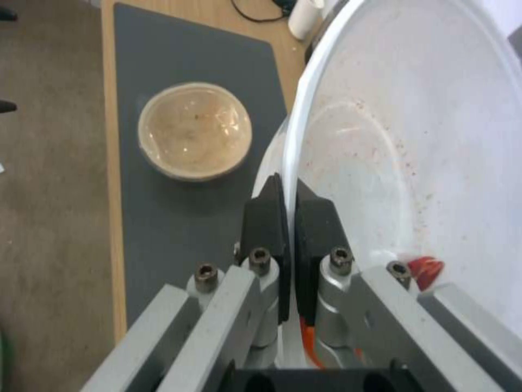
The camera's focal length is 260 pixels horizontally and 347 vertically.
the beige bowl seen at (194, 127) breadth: 0.208 metres
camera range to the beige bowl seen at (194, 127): 0.532 metres
